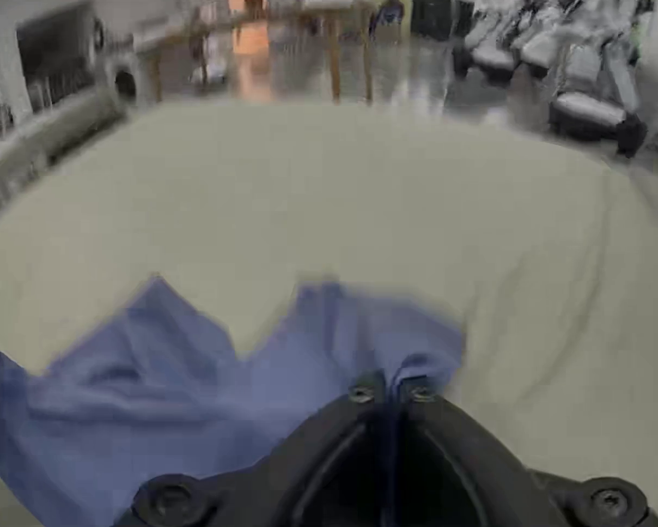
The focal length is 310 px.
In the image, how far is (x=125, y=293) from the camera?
13.08 inches

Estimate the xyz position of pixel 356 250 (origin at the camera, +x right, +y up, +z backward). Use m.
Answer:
(0.030, 0.014, -0.340)

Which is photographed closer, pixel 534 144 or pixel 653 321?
pixel 653 321

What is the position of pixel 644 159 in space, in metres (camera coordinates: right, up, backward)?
(2.345, 0.784, -1.380)

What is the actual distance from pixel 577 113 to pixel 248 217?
6.695ft

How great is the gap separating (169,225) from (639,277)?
2.101 ft

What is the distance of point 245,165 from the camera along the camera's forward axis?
0.527 m

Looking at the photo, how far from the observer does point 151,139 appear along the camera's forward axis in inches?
29.87

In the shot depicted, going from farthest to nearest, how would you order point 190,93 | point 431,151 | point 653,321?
point 190,93, point 431,151, point 653,321

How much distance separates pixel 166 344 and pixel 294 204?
0.242 m

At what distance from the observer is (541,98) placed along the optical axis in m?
2.327

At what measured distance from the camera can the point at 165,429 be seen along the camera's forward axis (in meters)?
0.184

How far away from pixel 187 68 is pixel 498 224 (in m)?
2.989

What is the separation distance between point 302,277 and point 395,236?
11.8 centimetres

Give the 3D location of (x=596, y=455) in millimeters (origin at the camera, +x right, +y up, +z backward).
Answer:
(193, -156, -144)

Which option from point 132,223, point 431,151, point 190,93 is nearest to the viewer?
point 132,223

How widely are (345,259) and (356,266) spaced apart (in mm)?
16

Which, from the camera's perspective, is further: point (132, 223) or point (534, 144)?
point (534, 144)

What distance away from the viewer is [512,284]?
0.276 m

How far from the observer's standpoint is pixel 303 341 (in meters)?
0.222

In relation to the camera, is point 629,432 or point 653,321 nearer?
point 629,432

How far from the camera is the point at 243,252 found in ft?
1.178

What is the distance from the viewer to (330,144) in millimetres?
553
